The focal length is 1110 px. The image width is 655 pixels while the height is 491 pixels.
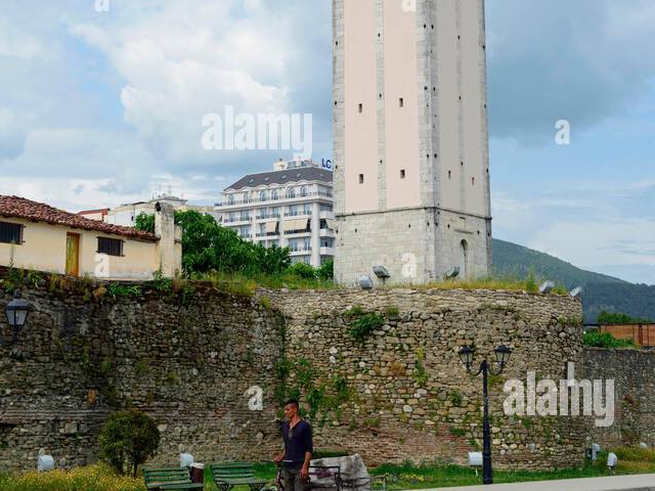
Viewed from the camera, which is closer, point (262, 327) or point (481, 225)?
point (262, 327)

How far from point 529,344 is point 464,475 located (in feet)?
14.4

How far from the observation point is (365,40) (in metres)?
55.4

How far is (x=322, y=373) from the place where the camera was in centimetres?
3061

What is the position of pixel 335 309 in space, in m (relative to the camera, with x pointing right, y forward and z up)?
(0.20, 30.87, -1.75)

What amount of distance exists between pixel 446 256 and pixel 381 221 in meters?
3.63

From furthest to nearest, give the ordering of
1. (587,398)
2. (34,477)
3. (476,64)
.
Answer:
1. (476,64)
2. (587,398)
3. (34,477)

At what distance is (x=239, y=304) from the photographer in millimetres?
29898

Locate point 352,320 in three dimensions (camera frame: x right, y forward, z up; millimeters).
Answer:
(670, 30588, -2036)

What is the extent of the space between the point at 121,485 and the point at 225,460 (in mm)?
9174

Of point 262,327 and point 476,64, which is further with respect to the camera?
point 476,64

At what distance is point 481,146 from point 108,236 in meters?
22.5

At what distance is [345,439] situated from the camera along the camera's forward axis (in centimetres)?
2989

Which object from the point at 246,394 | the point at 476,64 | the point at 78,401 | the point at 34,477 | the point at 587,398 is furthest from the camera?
the point at 476,64

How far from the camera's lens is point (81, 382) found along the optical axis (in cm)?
2495

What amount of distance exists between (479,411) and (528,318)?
3010mm

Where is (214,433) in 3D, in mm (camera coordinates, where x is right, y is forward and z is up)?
(-2858, 28246, -4721)

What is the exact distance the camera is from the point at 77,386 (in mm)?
24827

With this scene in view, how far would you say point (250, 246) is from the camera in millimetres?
73264

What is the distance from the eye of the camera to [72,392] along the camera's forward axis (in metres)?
24.7

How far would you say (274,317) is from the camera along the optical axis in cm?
3087

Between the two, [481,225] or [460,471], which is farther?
[481,225]

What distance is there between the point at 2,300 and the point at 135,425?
4.35 m
